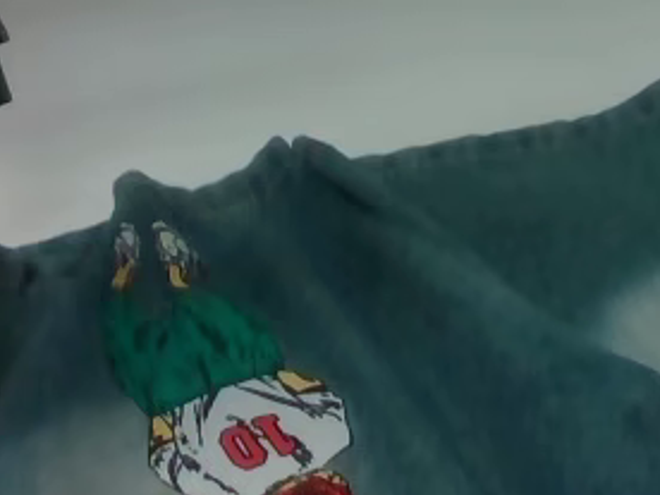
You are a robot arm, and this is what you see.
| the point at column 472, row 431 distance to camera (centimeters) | 41.7 |
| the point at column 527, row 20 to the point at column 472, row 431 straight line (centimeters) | 33.8 |
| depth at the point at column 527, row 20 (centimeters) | 70.6 |
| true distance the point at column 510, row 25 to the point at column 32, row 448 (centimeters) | 36.0 |
